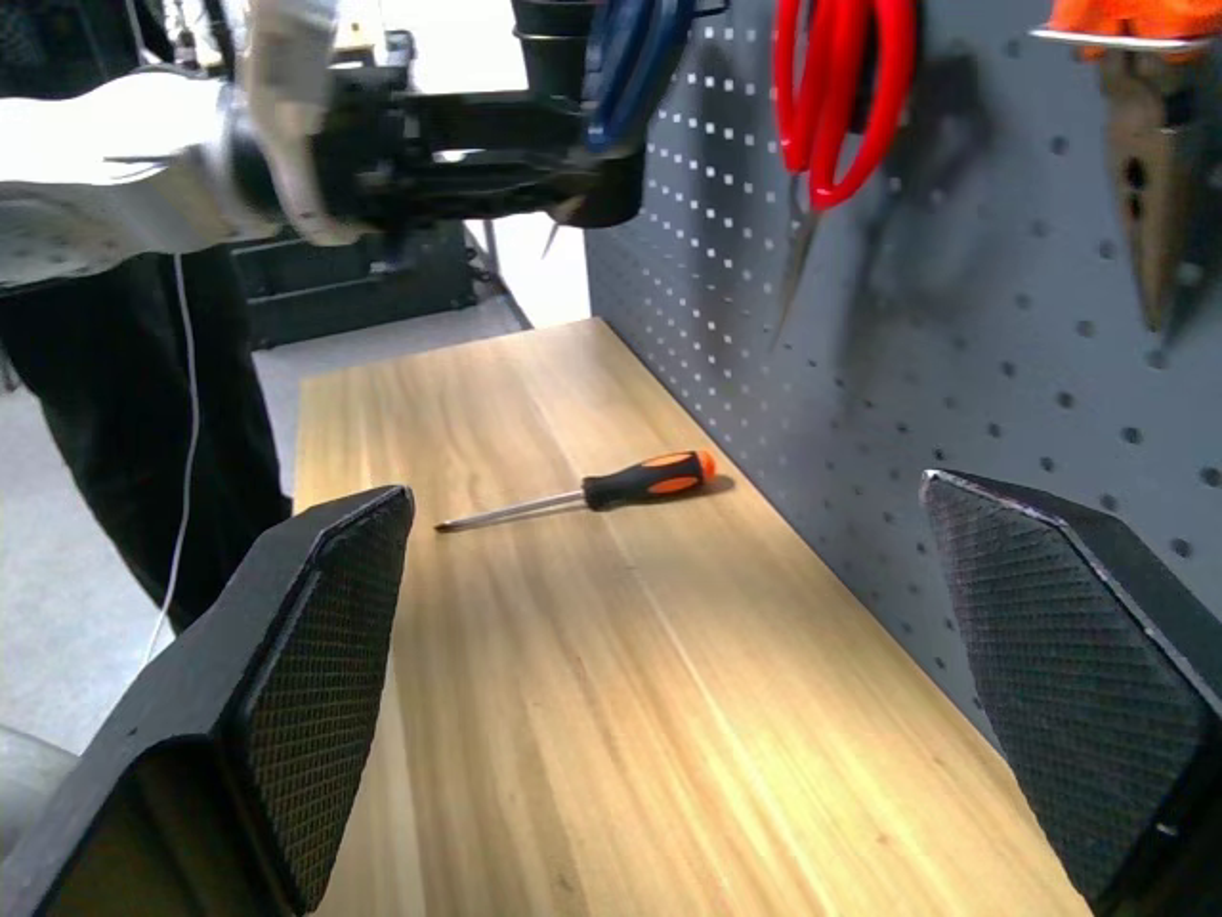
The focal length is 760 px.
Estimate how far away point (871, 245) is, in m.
0.307
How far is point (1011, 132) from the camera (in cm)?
22.9
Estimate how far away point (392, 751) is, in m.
0.336
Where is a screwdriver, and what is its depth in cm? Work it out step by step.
Location: (676, 472)
Edge pixels: (446, 530), (715, 463)
Size in pixels = √((715 − 446)² + (530 − 463)²) = 277 px
True size ≈ 17.5 cm
Depth = focal length × true size ÷ size in pixels = 760 × 17.5 ÷ 277 = 48.0 cm
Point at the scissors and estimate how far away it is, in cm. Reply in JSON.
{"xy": [816, 113], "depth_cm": 27.6}
